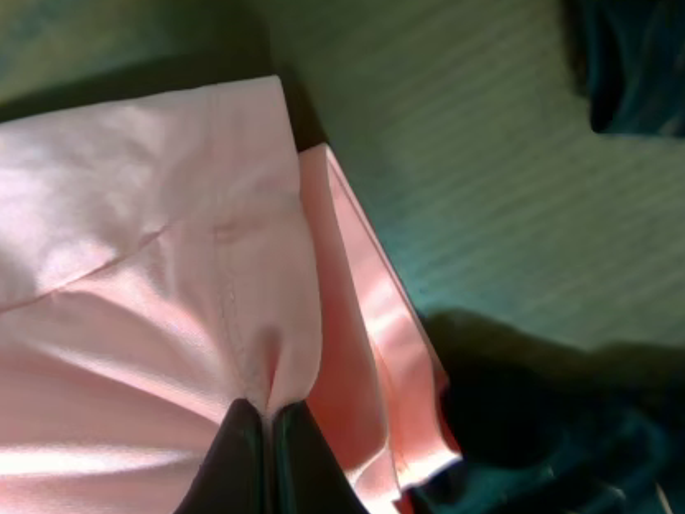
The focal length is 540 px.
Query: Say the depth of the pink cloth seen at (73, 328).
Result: 15.1 cm
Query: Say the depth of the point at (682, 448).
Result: 17.0 cm
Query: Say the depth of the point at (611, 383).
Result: 18.7 cm
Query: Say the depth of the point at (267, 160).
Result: 13.8 cm
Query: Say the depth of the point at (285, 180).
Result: 13.9 cm
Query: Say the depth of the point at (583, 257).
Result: 16.9 cm
